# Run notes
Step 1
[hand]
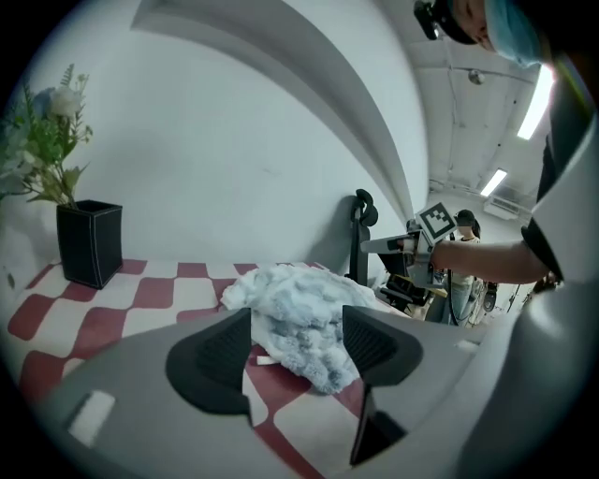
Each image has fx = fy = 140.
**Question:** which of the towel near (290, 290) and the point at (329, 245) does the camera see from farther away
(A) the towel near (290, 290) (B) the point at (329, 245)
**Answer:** (B)

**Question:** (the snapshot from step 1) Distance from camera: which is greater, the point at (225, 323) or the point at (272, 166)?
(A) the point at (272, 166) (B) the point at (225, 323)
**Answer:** (A)

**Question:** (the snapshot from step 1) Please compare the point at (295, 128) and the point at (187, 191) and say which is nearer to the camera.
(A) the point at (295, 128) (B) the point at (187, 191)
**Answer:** (B)

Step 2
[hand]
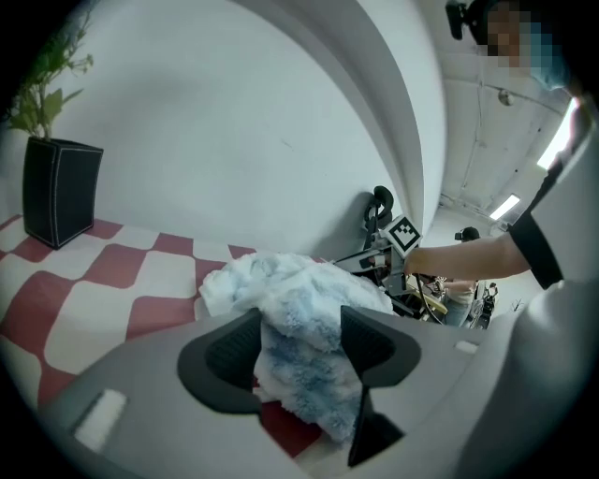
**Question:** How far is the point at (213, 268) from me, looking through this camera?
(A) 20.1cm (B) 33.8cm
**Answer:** (A)

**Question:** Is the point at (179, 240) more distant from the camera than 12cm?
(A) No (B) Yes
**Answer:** (B)

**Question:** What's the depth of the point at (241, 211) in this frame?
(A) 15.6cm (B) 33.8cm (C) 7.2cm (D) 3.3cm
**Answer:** (B)

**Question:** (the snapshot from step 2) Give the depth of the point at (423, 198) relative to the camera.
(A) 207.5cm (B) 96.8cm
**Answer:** (B)

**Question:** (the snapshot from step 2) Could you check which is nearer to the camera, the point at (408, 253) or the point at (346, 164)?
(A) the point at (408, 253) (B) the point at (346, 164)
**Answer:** (A)

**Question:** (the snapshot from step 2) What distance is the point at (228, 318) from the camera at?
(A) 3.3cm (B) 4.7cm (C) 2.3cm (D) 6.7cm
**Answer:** (D)

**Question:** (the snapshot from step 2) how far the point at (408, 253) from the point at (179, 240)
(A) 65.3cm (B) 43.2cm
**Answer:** (B)

